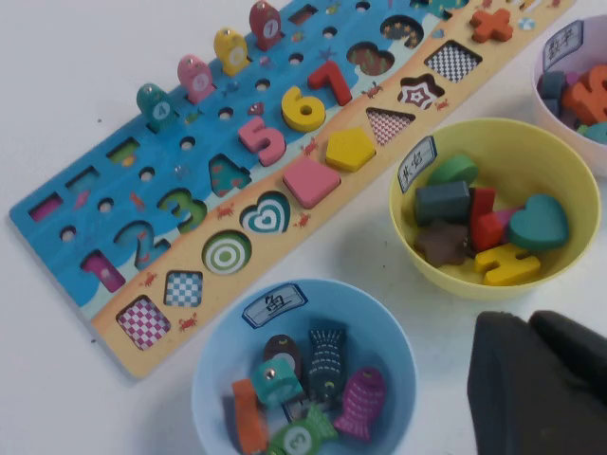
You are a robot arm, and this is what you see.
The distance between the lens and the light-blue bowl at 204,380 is 321 mm.
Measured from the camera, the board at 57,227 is 423 mm away.
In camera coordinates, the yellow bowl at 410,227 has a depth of 374 mm.
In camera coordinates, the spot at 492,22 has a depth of 451 mm.
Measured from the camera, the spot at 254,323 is 339 mm away.
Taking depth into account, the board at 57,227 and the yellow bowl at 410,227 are 253 mm apart.
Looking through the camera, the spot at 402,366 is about 305 mm away.
